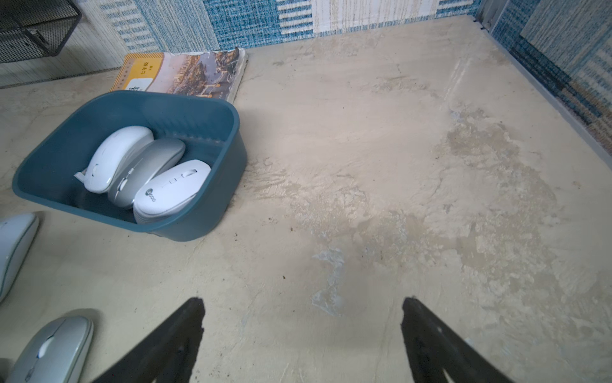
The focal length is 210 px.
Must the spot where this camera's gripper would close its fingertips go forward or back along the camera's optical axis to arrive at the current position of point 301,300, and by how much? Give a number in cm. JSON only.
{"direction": "forward", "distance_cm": 11.0}

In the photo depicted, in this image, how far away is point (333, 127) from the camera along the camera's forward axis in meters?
0.313

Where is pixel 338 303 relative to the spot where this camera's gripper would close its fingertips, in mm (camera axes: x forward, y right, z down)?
(105, 32, 48)

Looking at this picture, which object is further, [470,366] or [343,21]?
[343,21]

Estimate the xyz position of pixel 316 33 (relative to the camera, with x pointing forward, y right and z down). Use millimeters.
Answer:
(471, 32, -317)

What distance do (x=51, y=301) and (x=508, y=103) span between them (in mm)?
608

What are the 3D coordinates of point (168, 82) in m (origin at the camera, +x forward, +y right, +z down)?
(0.401, -0.250, -0.186)

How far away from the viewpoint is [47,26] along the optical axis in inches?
16.38

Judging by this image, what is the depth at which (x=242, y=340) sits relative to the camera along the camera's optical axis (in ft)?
0.638

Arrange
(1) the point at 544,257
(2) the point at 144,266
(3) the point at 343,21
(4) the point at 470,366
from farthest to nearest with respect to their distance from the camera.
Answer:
(3) the point at 343,21, (2) the point at 144,266, (1) the point at 544,257, (4) the point at 470,366

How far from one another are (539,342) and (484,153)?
182 mm

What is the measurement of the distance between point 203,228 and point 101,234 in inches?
5.85

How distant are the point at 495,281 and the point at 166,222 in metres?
0.303

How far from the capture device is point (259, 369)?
0.599 ft

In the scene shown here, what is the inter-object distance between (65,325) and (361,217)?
12.06 inches

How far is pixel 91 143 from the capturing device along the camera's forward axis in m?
0.300

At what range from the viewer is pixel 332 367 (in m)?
0.178

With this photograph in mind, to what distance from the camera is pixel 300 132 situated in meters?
0.315

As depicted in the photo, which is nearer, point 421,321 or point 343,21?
point 421,321

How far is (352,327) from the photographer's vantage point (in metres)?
0.190

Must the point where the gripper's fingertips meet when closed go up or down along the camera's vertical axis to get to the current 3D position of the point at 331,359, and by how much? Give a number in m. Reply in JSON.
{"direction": "down", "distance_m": 0.082}

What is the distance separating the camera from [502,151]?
261 millimetres

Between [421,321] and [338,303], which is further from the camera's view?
[338,303]

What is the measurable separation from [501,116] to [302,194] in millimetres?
285

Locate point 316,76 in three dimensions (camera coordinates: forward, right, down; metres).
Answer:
(0.380, 0.026, -0.186)

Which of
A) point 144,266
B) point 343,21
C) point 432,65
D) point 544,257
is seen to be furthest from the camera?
point 343,21

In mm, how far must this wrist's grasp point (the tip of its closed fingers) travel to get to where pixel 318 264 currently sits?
127
